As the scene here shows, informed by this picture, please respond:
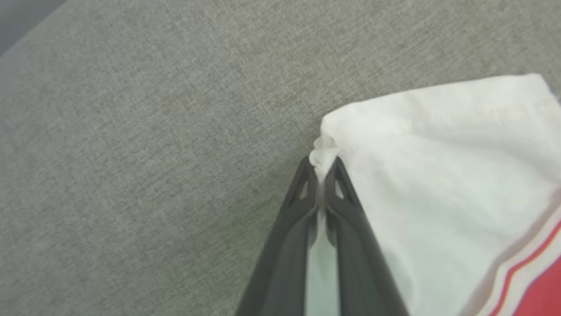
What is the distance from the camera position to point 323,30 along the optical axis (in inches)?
4.42

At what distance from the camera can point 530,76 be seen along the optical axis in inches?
4.01

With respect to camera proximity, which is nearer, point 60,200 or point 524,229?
point 524,229

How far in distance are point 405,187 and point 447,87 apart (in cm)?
4.6

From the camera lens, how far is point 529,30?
10.2cm

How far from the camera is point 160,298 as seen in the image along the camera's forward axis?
125 mm

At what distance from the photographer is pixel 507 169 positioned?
10.3 centimetres

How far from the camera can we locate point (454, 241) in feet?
0.351

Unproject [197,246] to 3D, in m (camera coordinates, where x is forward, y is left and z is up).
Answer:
(0.121, 0.034, -0.037)

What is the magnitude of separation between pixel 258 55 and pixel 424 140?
79 millimetres

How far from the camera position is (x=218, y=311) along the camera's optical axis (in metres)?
0.122

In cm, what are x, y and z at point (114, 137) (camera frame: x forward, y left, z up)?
(12.4, 7.1, 0.9)

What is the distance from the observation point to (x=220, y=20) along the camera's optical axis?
0.389 ft

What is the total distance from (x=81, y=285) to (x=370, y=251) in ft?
0.425

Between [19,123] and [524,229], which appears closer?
[524,229]

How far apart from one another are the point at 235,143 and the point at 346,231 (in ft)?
0.208

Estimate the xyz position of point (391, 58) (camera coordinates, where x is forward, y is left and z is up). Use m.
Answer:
(0.109, -0.047, 0.042)

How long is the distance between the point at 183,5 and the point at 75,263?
0.122 meters

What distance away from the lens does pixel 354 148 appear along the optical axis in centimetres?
11.2

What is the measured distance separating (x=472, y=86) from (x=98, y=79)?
0.529 feet
